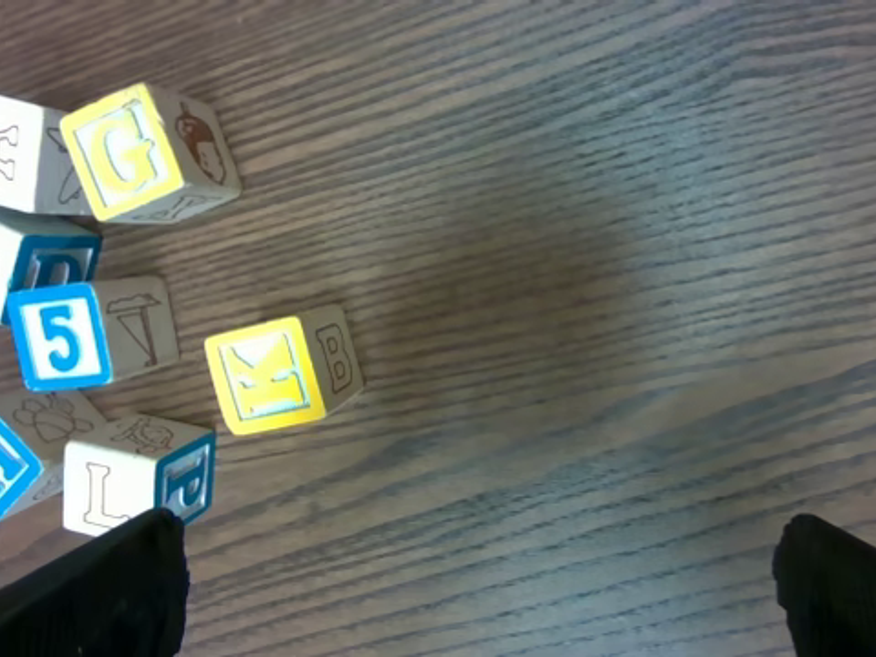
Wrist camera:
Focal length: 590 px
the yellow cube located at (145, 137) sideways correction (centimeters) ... left: 9.4
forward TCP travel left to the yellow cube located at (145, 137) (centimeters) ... 9.2
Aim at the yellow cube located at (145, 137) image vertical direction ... up
